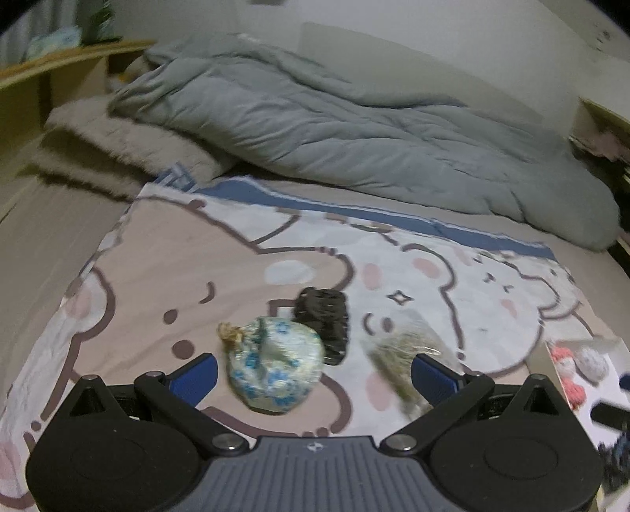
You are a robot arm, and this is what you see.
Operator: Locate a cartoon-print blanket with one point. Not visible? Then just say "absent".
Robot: (236, 252)
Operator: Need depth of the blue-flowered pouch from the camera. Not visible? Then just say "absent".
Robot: 0.257m
